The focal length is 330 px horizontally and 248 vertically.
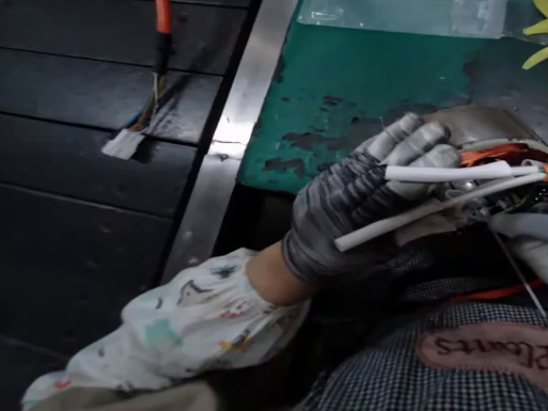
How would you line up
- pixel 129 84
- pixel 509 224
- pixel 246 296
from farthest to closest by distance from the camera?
pixel 129 84 → pixel 246 296 → pixel 509 224

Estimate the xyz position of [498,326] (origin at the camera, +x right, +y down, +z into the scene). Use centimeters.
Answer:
(18.1, 13.7, 25.0)

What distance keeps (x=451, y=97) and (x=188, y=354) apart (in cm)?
33.1

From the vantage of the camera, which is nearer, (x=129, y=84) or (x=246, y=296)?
(x=246, y=296)

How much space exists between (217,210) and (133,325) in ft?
0.449

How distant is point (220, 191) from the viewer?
0.379 m

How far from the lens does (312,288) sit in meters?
0.249

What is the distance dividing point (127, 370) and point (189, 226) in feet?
0.510

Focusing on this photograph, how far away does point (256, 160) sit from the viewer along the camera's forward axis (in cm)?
35.8

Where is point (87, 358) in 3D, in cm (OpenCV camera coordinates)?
(-12.5, 14.7, 33.4)

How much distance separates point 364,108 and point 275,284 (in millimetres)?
215

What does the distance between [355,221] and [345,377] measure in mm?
154

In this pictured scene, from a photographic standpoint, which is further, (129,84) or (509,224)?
(129,84)

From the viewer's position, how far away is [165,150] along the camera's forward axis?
1.356 ft

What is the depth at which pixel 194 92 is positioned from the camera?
39.3 centimetres

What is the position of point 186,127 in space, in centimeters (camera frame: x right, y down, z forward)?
(-8.6, -11.2, 40.0)

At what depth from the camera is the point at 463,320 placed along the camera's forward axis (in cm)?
27.5

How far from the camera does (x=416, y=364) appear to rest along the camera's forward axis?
225mm

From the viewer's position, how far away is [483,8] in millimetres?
241

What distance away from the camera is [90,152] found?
1.516 ft

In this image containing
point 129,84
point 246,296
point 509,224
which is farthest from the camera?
point 129,84

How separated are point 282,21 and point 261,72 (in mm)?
74
